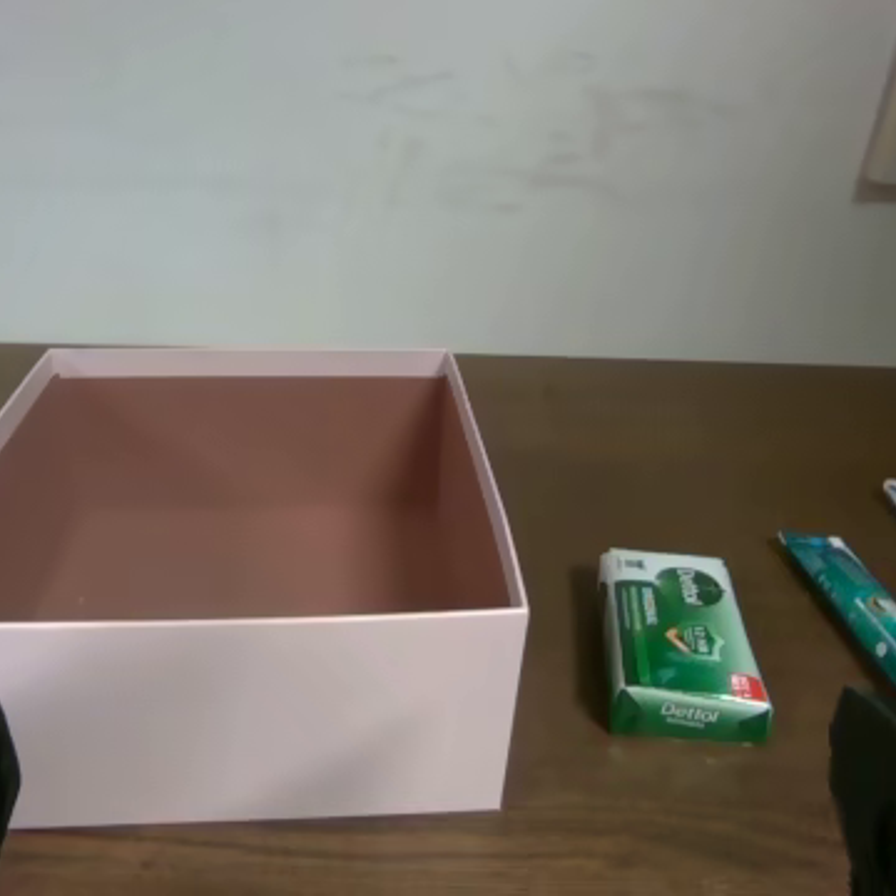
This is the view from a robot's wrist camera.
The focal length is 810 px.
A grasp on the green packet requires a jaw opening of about 5 cm.
